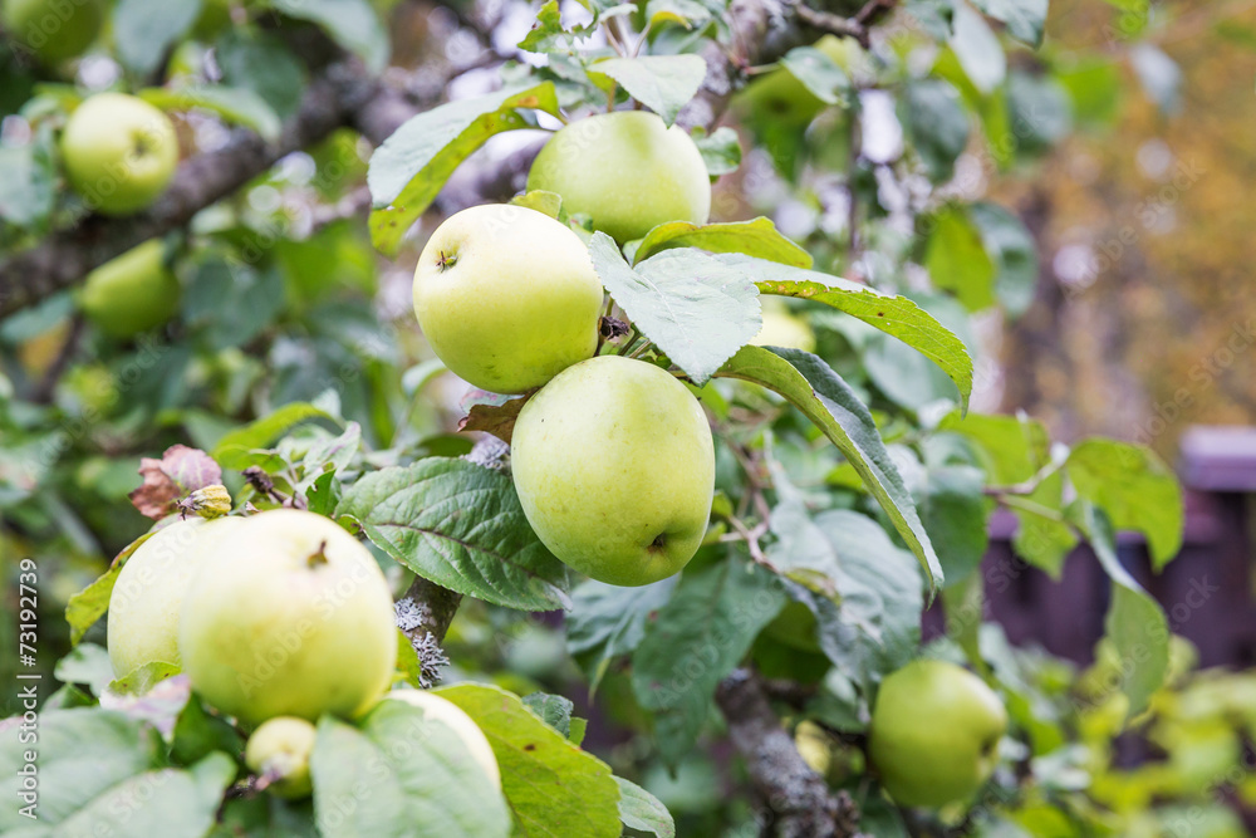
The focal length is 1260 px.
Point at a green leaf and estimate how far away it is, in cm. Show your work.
Location: (840, 432)
Edges: (760, 347), (941, 583)
Apparent size = √((941 − 760)² + (583 − 347)²) = 297 px
True size ≈ 9.2 cm
Depth = focal length × true size ÷ apparent size = 1260 × 9.2 ÷ 297 = 39.0 cm
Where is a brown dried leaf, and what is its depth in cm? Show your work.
Location: (172, 479)
Edges: (132, 503), (210, 457)
Apparent size = √((210 − 132)² + (503 − 457)²) = 91 px
True size ≈ 3.0 cm
Depth = focal length × true size ÷ apparent size = 1260 × 3.0 ÷ 91 = 41.5 cm
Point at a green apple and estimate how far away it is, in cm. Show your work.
Location: (614, 469)
Edges: (584, 363), (649, 582)
Apparent size = √((649 − 584)² + (582 − 363)²) = 228 px
True size ≈ 6.8 cm
Depth = focal length × true size ÷ apparent size = 1260 × 6.8 ÷ 228 = 37.6 cm
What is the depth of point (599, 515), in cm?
36.8
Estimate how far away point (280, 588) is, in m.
0.32
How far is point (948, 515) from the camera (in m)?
0.59
